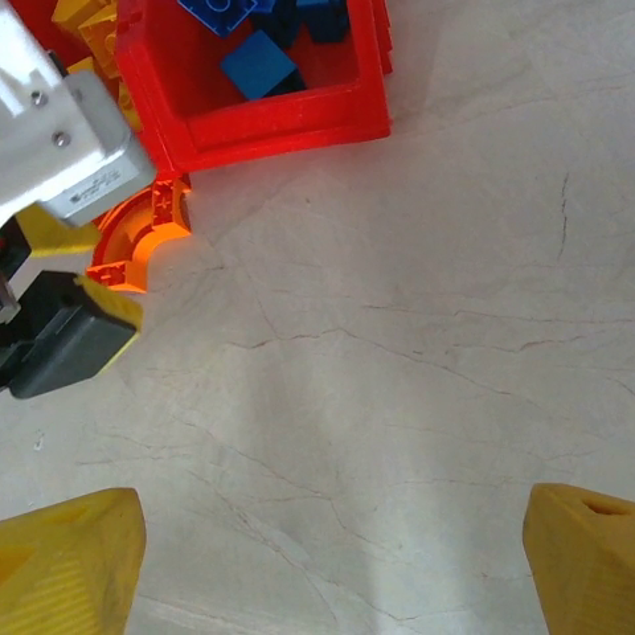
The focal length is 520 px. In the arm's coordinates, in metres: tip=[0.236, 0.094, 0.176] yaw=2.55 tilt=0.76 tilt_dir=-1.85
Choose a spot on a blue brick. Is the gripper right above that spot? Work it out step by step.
Blue brick: at (326, 33)
Where the gripper would land: (428, 477)
Error right in the image ≈ -0.042 m
Error up in the image ≈ 0.248 m
Image right, in the arm's axes = (cos(yaw), sin(yaw)) = (cos(2.55), sin(2.55)) = (-0.830, 0.558)
Image up, in the arm's axes = (-sin(yaw), cos(yaw)) = (-0.558, -0.830)
Move = error right · image right + error up · image up = -0.042 · (-0.830, 0.558) + 0.248 · (-0.558, -0.830) = (-0.104, -0.229) m
Goal = tip + move = (0.236, 0.094) + (-0.104, -0.229) = (0.132, -0.135) m
Length of the move = √((-0.104)² + (-0.229)²) = 0.252 m
Lined up (within 0.02 m)? 0.252 ≥ 0.02, so no
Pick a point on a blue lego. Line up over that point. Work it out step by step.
Blue lego: at (258, 66)
Where the gripper would land: (428, 477)
Error right in the image ≈ -0.075 m
Error up in the image ≈ 0.215 m
Image right, in the arm's axes = (cos(yaw), sin(yaw)) = (cos(2.55), sin(2.55)) = (-0.830, 0.558)
Image up, in the arm's axes = (-sin(yaw), cos(yaw)) = (-0.558, -0.830)
Move = error right · image right + error up · image up = -0.075 · (-0.830, 0.558) + 0.215 · (-0.558, -0.830) = (-0.058, -0.220) m
Goal = tip + move = (0.236, 0.094) + (-0.058, -0.220) = (0.178, -0.126) m
Length of the move = √((-0.058)² + (-0.220)²) = 0.228 m
Lined up already (within 0.02 m)? 0.228 ≥ 0.02, so no
